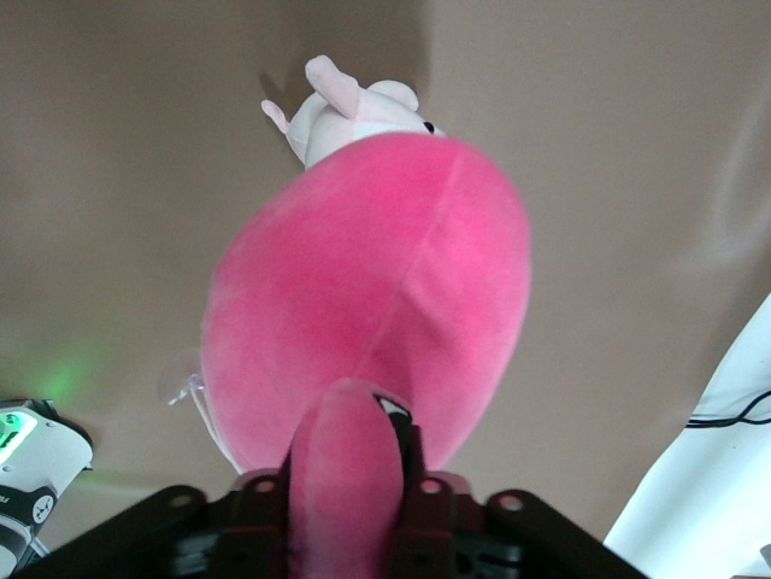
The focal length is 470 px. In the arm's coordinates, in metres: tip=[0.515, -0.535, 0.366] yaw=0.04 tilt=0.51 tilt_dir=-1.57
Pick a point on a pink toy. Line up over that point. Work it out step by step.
Pink toy: pixel (378, 278)
Where the gripper would land: (382, 155)
Offset right in the image ≈ 0.007 m
Offset up in the image ≈ 0.052 m (measured in the arm's xy plane; from this camera angle, the point appears below the landing spot)
Image right, in the arm's axes = (cos(yaw), sin(yaw)) = (cos(0.04), sin(0.04)) = (0.999, 0.040)
Image up, in the arm's axes = (-sin(yaw), cos(yaw)) = (-0.040, 0.999)
Move = offset right × image right + offset up × image up = 0.007 × (0.999, 0.040) + 0.052 × (-0.040, 0.999) = (0.005, 0.052) m
Goal = tip + move = (0.515, -0.535) + (0.005, 0.052) = (0.520, -0.483) m
Distance to move = √(0.005² + 0.052²) = 0.052 m
Lined up before the move (within 0.02 m)? 0.052 ≥ 0.02, so no
